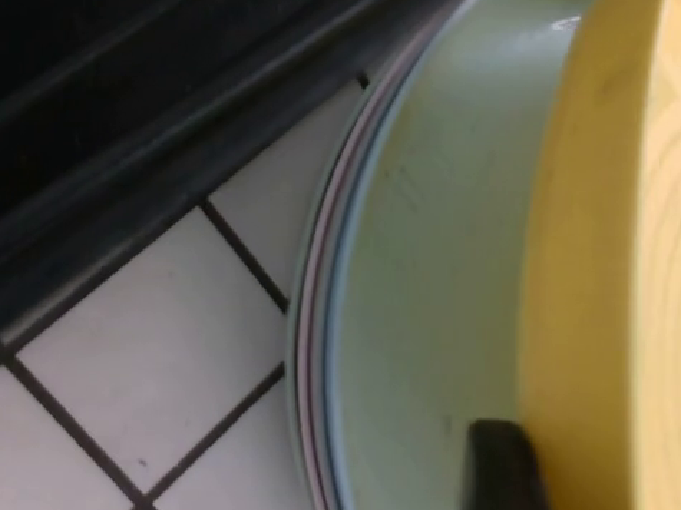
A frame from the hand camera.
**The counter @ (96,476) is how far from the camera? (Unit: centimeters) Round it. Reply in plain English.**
The camera is 21 cm from the counter @ (96,476).

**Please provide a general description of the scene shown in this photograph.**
A stack of pastel-coloured plates rests on a white surface divided by dark lines, resembling tiles. A yellow object with a curved side and a paler face showing curved lines appears very close to the camera on the right. A black object with a long, straight edge occupies the upper left.

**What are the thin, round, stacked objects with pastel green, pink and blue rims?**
A stack of plates

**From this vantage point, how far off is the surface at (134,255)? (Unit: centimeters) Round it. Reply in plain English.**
The camera is 21 cm from the surface at (134,255).

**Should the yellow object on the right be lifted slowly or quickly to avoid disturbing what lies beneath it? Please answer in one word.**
Slowly

